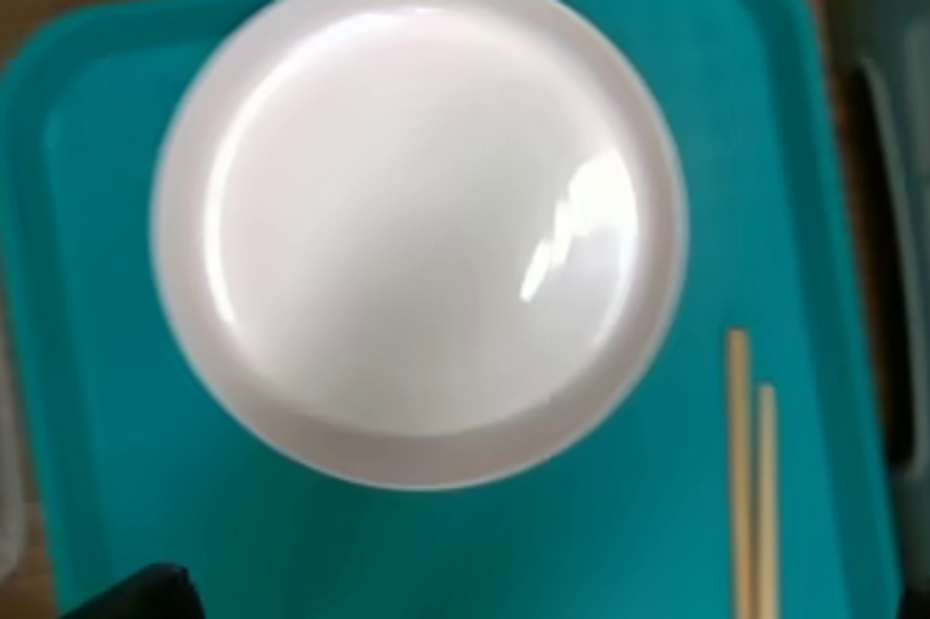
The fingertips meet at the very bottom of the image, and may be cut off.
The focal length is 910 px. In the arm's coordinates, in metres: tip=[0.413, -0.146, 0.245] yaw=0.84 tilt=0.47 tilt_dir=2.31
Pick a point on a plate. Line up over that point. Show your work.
Plate: pixel (417, 212)
Going straight down, the gripper lands at: (513, 395)
Offset right in the image ≈ -0.036 m
Offset up in the image ≈ 0.067 m
Image right, in the arm's axes = (cos(yaw), sin(yaw)) = (cos(0.84), sin(0.84)) = (0.667, 0.745)
Image up, in the arm's axes = (-sin(yaw), cos(yaw)) = (-0.745, 0.667)
Move = offset right * image right + offset up * image up = -0.036 * (0.667, 0.745) + 0.067 * (-0.745, 0.667) = (-0.074, 0.018) m
New position = tip + move = (0.413, -0.146) + (-0.074, 0.018) = (0.339, -0.128) m
Distance to move = sqrt((-0.074)^2 + 0.018^2) = 0.076 m
Lined up before the move (within 0.02 m)? 0.076 >= 0.02, so no
